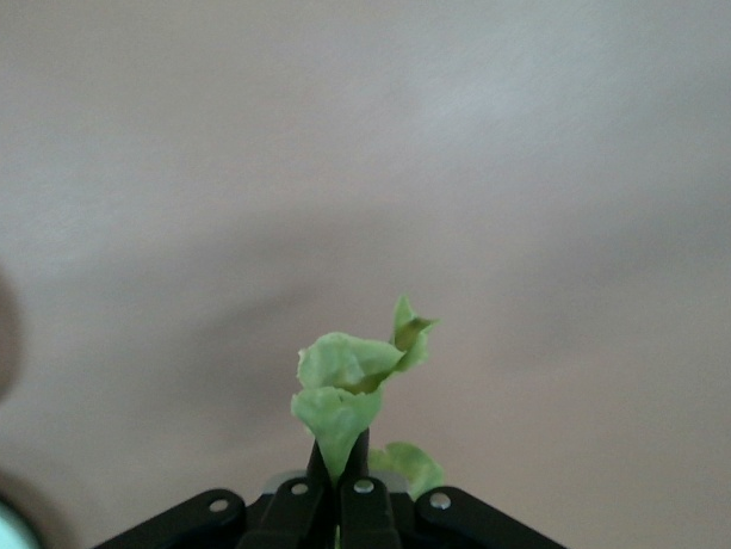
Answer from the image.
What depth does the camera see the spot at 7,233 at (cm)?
36 cm.
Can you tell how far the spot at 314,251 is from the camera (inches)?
14 in.
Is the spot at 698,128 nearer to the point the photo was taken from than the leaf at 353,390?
No.
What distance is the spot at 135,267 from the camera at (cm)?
37 cm.
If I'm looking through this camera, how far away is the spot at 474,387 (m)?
0.39 m.
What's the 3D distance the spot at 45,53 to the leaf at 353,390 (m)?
0.35 m.
